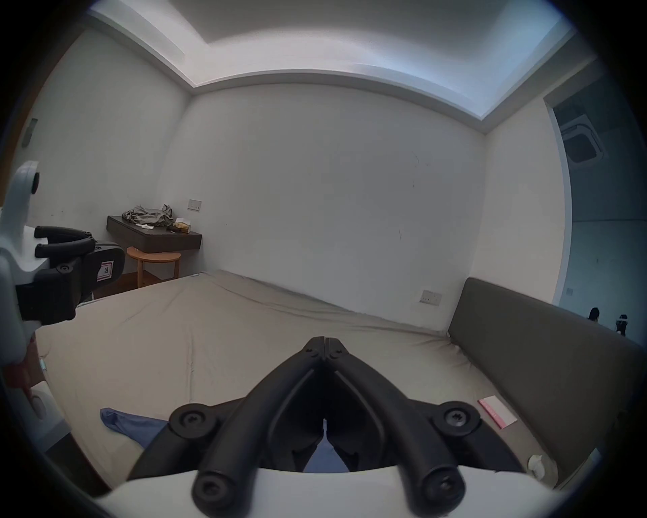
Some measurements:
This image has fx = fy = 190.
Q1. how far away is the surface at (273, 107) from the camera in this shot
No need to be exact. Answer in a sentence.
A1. The distance between the camera and the surface at (273, 107) comes out to 134 centimetres.

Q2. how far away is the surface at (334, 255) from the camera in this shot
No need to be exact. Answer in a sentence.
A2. The distance between the camera and the surface at (334, 255) comes out to 139 centimetres.

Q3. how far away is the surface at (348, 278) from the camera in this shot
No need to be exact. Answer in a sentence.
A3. The distance between the camera and the surface at (348, 278) comes out to 139 centimetres.

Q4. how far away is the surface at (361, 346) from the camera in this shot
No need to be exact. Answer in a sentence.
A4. The distance between the camera and the surface at (361, 346) comes out to 92 centimetres.

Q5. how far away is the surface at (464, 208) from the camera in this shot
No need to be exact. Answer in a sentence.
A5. The distance between the camera and the surface at (464, 208) comes out to 123 centimetres.

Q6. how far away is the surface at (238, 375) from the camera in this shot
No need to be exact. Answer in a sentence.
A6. The distance between the camera and the surface at (238, 375) comes out to 51 centimetres.

